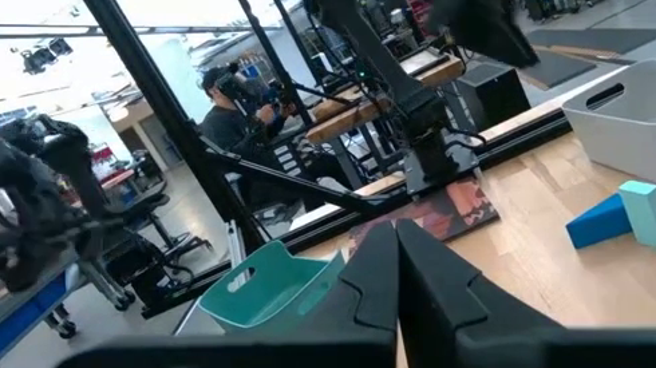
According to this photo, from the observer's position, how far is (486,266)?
0.470 metres

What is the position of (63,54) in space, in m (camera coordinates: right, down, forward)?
(-2.692, -1.328, 4.518)

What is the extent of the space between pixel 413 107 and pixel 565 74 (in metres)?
3.316

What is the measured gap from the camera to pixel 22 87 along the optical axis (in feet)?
14.259

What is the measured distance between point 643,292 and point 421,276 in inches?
14.15

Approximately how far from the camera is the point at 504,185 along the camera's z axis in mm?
612

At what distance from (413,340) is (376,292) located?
2.2cm

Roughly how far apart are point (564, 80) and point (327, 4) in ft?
10.461

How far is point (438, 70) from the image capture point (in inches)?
72.47

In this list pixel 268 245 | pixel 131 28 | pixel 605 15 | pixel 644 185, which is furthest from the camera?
pixel 605 15

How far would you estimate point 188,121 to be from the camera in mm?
740

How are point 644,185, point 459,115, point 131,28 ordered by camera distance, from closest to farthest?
point 644,185
point 131,28
point 459,115

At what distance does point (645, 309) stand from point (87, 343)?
3.856 meters

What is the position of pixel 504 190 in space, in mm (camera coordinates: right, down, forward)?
(251, 10, 601)

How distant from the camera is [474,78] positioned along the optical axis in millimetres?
2595

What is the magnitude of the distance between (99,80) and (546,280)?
5.147 meters

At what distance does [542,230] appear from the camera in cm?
47.3

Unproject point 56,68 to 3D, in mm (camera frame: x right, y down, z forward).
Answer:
(-2735, -1168, 4490)

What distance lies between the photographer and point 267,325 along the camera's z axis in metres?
0.452

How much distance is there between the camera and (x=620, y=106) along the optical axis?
1.801 ft

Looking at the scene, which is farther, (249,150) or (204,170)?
(249,150)

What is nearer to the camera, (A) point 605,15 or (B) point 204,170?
(B) point 204,170
